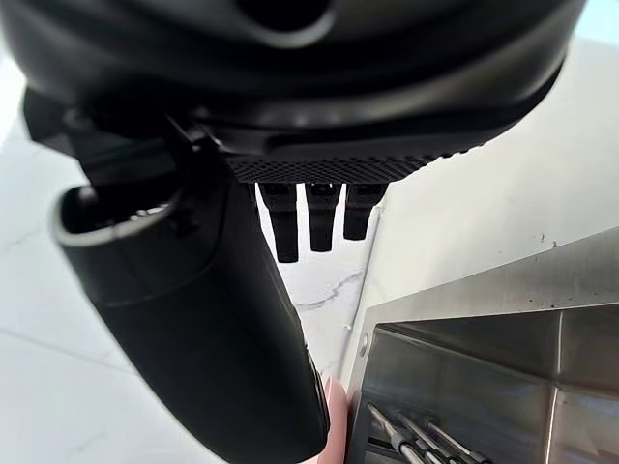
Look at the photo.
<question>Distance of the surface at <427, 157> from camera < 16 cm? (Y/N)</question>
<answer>Y</answer>
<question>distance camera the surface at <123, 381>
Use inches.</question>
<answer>It's about 18.1 in away.</answer>
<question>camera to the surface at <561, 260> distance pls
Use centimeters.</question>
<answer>That's 10.2 cm.</answer>
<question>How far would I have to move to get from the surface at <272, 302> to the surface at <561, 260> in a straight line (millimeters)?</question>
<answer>105 mm</answer>
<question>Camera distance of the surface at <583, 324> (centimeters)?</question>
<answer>The depth is 13.2 cm.</answer>
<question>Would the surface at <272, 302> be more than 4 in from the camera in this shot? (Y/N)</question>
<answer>N</answer>
